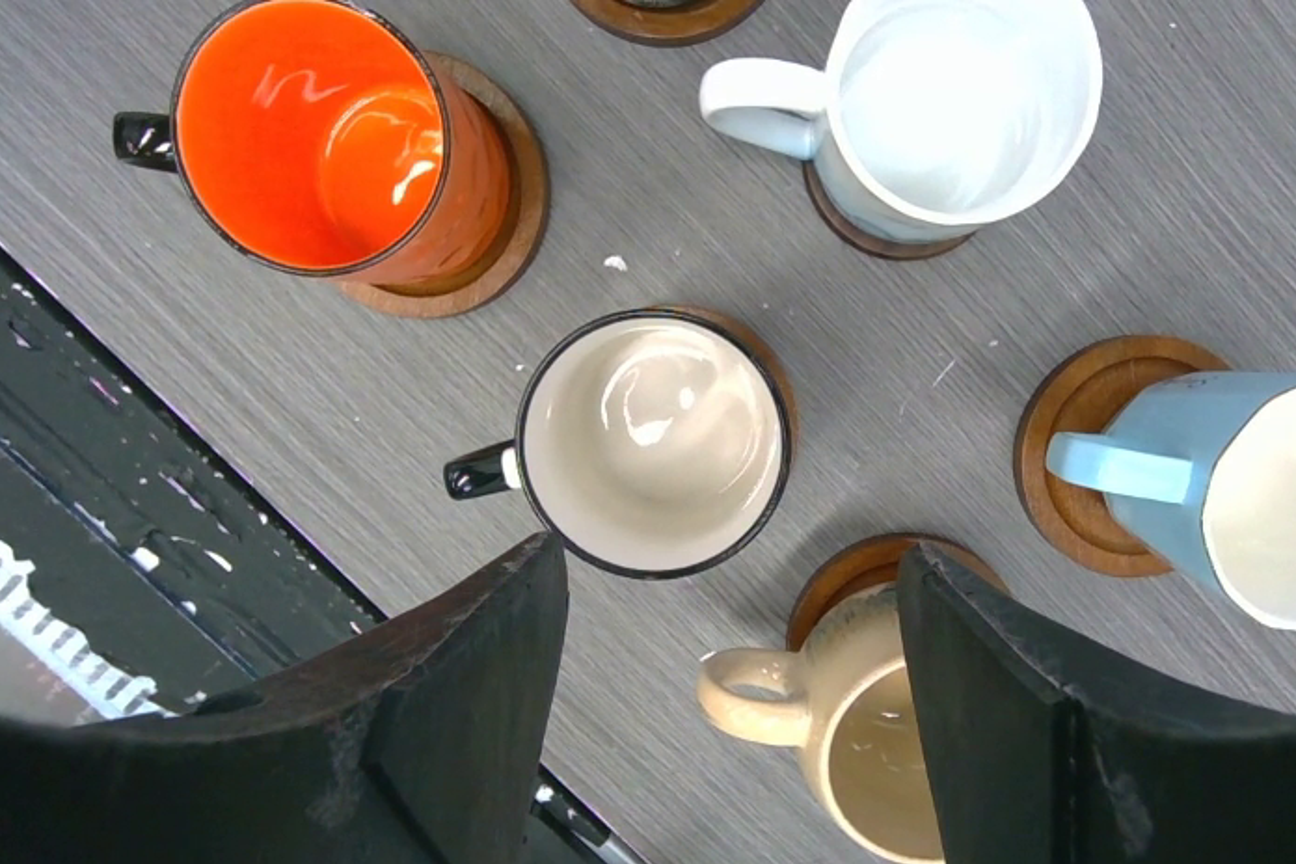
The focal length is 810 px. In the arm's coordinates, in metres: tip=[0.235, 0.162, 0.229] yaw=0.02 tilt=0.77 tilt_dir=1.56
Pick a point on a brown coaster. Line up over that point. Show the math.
Brown coaster: pixel (1099, 380)
Spot straight below the gripper: (723, 450)
Error right in the image ~ 0.166 m
Error up in the image ~ 0.030 m
Image right, in the arm's axes = (cos(yaw), sin(yaw)) = (cos(0.02), sin(0.02)) = (1.000, 0.020)
Image up, in the arm's axes = (-sin(yaw), cos(yaw)) = (-0.020, 1.000)
Move = error right * image right + error up * image up = 0.166 * (1.000, 0.020) + 0.030 * (-0.020, 1.000) = (0.165, 0.033) m
Target = tip + move = (0.235, 0.162) + (0.165, 0.033) = (0.400, 0.195) m
Length of the move = sqrt(0.165**2 + 0.033**2) = 0.168 m
Lined up before moving (within 0.02 m)? 0.168 >= 0.02, so no
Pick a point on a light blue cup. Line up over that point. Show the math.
Light blue cup: pixel (1280, 475)
Spot straight below the gripper: (723, 450)
Error right in the image ~ 0.181 m
Error up in the image ~ 0.000 m
Image right, in the arm's axes = (cos(yaw), sin(yaw)) = (cos(0.02), sin(0.02)) = (1.000, 0.020)
Image up, in the arm's axes = (-sin(yaw), cos(yaw)) = (-0.020, 1.000)
Move = error right * image right + error up * image up = 0.181 * (1.000, 0.020) + 0.000 * (-0.020, 1.000) = (0.181, 0.004) m
Target = tip + move = (0.235, 0.162) + (0.181, 0.004) = (0.416, 0.166) m
Length of the move = sqrt(0.181**2 + 0.004**2) = 0.181 m
Lined up before moving (within 0.02 m)? 0.181 >= 0.02, so no
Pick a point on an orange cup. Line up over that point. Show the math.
Orange cup: pixel (336, 153)
Spot straight below the gripper: (723, 450)
Error right in the image ~ -0.160 m
Error up in the image ~ 0.123 m
Image right, in the arm's axes = (cos(yaw), sin(yaw)) = (cos(0.02), sin(0.02)) = (1.000, 0.020)
Image up, in the arm's axes = (-sin(yaw), cos(yaw)) = (-0.020, 1.000)
Move = error right * image right + error up * image up = -0.160 * (1.000, 0.020) + 0.123 * (-0.020, 1.000) = (-0.162, 0.120) m
Target = tip + move = (0.235, 0.162) + (-0.162, 0.120) = (0.073, 0.282) m
Length of the move = sqrt((-0.162)**2 + 0.120**2) = 0.202 m
Lined up before moving (within 0.02 m)? 0.202 >= 0.02, so no
